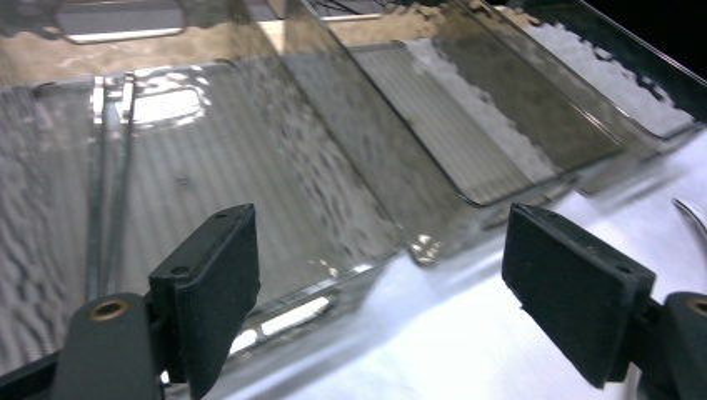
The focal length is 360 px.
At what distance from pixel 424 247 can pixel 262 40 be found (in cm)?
17.5

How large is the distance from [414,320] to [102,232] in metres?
0.20

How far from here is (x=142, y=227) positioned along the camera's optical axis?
22.1cm

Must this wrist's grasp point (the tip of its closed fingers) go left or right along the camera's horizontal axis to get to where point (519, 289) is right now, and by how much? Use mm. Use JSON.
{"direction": "right", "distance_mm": 33}

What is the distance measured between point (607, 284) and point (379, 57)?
368 millimetres

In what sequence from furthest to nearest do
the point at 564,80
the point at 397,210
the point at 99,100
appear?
1. the point at 564,80
2. the point at 99,100
3. the point at 397,210

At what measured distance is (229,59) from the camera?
0.33 m

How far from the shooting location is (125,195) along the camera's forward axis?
0.23 m

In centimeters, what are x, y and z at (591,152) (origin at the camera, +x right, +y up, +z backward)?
(17.8, 3.5, -26.7)

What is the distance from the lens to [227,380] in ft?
0.60

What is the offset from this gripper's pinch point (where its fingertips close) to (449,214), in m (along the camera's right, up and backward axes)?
(0.044, -0.002, -0.089)

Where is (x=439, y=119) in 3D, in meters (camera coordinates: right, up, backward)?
(0.085, 0.078, -0.348)

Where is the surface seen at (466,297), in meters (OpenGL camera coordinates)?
(0.076, -0.065, -0.240)

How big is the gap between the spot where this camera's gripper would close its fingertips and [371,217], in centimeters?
7.4

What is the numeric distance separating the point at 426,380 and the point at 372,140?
6.05 inches

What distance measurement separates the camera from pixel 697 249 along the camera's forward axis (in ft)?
1.04

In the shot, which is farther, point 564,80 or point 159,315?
point 564,80

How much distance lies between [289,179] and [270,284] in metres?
0.08

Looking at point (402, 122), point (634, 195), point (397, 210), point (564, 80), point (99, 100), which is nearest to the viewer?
point (402, 122)

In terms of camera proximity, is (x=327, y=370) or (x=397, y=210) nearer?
(x=327, y=370)

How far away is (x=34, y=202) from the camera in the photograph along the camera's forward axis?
19.2 cm

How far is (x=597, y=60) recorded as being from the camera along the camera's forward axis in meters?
0.42

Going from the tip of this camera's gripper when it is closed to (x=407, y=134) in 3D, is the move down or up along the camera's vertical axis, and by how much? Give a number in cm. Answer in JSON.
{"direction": "up", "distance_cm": 4.6}

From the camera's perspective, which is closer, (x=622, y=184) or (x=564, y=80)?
(x=564, y=80)

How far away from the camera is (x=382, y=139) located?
0.24m

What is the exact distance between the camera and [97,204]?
22.4 cm

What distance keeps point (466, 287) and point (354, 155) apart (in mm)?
125
